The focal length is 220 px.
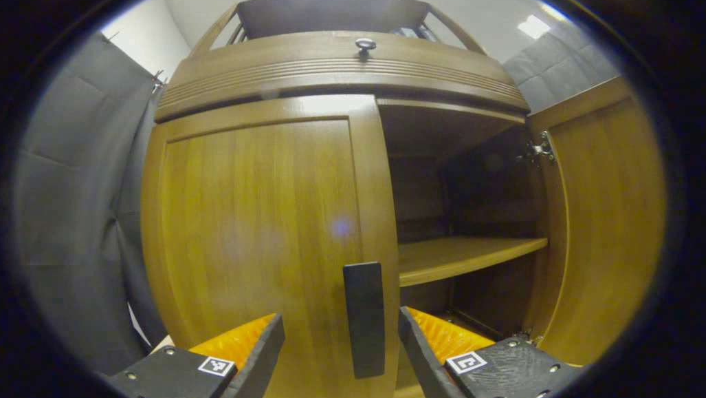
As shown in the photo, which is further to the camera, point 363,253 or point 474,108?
point 474,108

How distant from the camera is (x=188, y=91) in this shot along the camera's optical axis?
171 millimetres

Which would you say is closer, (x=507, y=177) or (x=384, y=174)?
(x=384, y=174)

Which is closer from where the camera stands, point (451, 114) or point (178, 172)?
point (178, 172)

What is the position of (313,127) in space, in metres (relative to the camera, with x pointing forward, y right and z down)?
(0.173, -0.032, -0.068)

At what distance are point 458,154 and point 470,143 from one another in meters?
0.11

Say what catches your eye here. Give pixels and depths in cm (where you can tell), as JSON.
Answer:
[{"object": "inner shelf", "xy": [469, 256]}, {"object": "shoe cabinet", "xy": [339, 74], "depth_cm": 19.0}]

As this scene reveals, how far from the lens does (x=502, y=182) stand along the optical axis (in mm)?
342

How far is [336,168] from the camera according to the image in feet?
0.56

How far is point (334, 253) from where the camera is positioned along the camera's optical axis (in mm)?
160

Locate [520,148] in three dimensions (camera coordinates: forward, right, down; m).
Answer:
(0.271, 0.271, -0.095)

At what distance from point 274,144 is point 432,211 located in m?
0.49

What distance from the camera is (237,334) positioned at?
9.2 cm

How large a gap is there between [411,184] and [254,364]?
21.44 inches

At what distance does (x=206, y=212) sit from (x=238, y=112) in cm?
10.4

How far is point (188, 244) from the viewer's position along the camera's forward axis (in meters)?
0.14

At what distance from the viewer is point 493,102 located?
0.22 meters

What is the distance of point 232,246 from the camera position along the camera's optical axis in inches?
5.97
